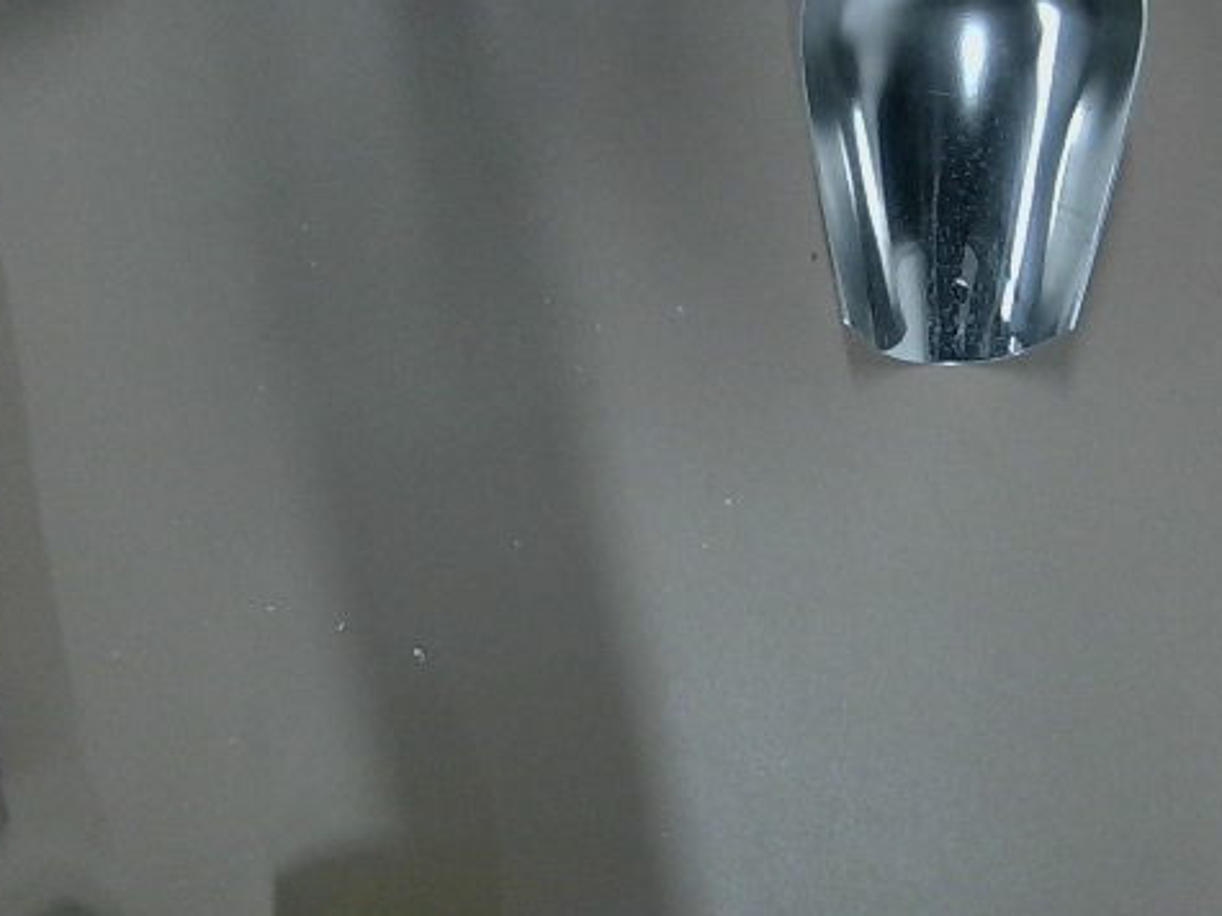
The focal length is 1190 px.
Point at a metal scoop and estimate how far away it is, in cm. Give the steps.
Pixel: (973, 3)
Endpoints: (803, 55), (1138, 55)
Apparent size = 1138 - 803 = 335 px
Physical size ≈ 9.4 cm
Distance = focal length · physical size / apparent size = 1190 · 9.4 / 335 = 33.4 cm
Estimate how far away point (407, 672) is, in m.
0.388
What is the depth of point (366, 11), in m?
0.381
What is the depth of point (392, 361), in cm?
38.5
